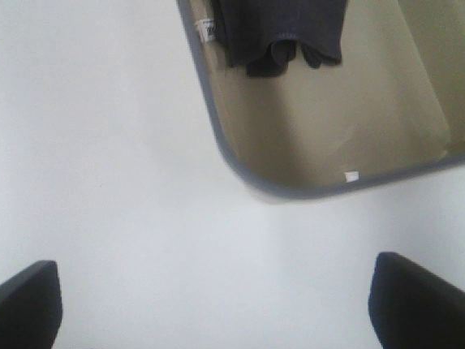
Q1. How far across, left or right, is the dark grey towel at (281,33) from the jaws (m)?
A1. Right: 0.072 meters

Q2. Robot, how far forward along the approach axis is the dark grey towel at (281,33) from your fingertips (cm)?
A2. 30.9 centimeters

